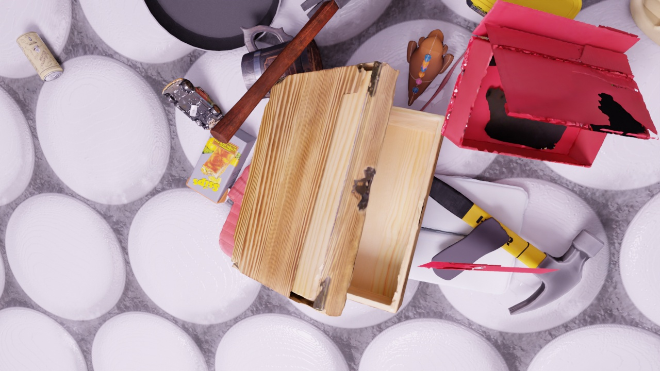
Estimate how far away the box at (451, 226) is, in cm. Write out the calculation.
Edges: (480, 180), (459, 289)
Physical span ~ 18.0 cm
Span in pixels = sqrt((480 - 459)**2 + (289 - 180)**2) = 111 px
Focal length ~ 470 px
Depth = focal length * physical span / span in pixels = 470 * 18.0 / 111 = 76.2 cm
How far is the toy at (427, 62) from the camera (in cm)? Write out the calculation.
Edges: (454, 55), (407, 103)
Physical span ~ 9.6 cm
Span in pixels = sqrt((454 - 407)**2 + (103 - 55)**2) = 67 px
Depth = focal length * physical span / span in pixels = 470 * 9.6 / 67 = 67.3 cm
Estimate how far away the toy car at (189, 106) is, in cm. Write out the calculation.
Edges: (168, 83), (217, 123)
Physical span ~ 10.4 cm
Span in pixels = sqrt((217 - 168)**2 + (123 - 83)**2) = 63 px
Depth = focal length * physical span / span in pixels = 470 * 10.4 / 63 = 77.6 cm
